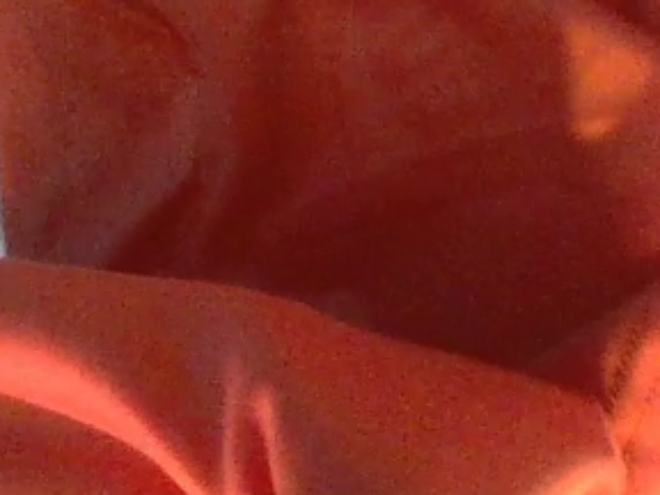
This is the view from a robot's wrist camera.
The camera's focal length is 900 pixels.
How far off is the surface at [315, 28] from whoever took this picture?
7.2 inches.
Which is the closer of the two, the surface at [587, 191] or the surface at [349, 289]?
The surface at [587, 191].
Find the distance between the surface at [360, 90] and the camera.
7.2 inches.
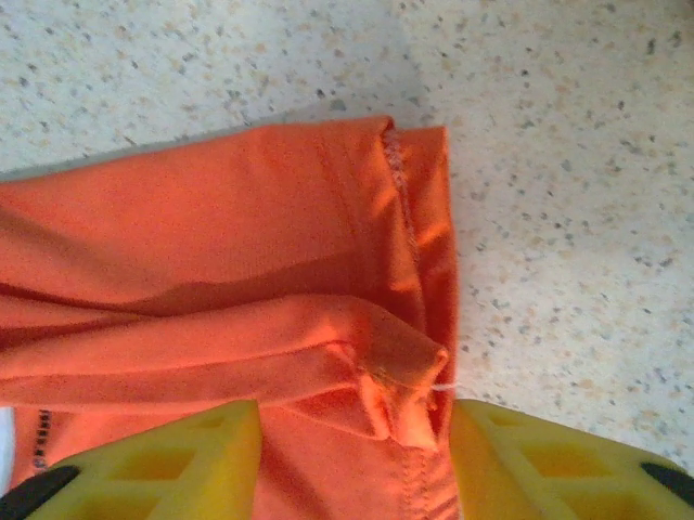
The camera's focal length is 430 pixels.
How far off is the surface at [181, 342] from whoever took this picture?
5.6 inches.
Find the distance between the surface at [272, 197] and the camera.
5.6 inches.
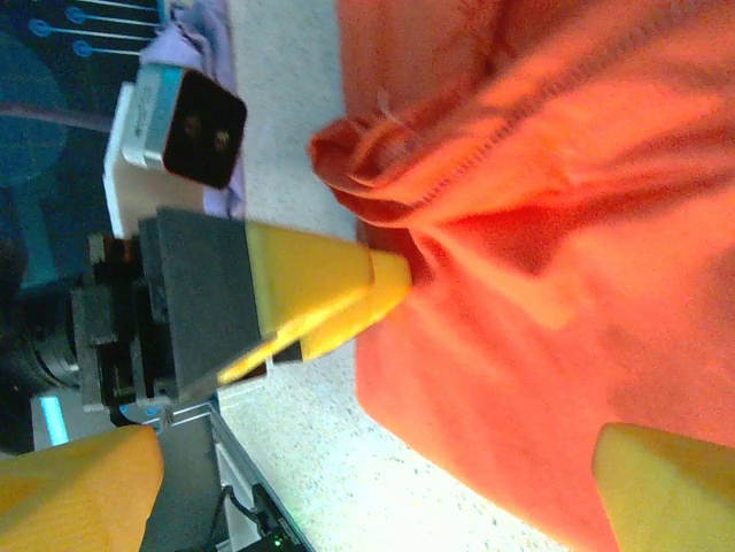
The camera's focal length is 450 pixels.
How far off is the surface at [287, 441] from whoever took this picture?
17.4 inches.
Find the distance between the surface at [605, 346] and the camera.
5.6 inches.
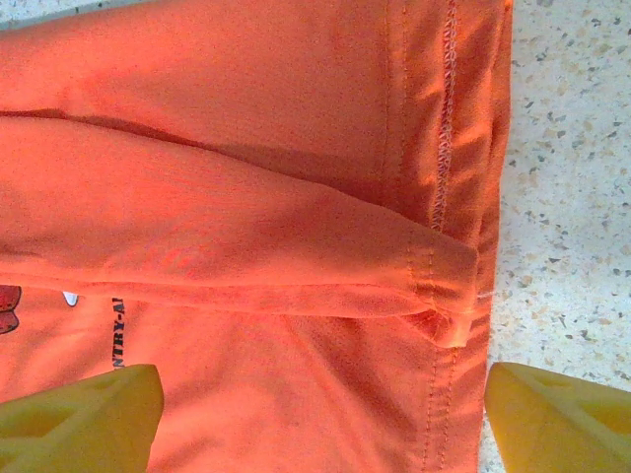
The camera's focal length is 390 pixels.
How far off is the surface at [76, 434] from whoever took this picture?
2.5 inches.
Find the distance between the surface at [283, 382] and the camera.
6.3 inches.
